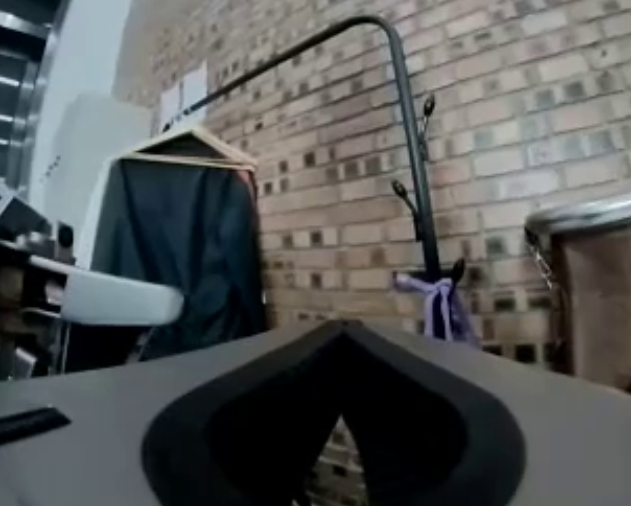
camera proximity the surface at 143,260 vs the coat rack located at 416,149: coat rack located at 416,149
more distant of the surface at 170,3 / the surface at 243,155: surface at 170,3
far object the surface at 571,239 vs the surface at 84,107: surface at 84,107
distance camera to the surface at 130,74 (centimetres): 194
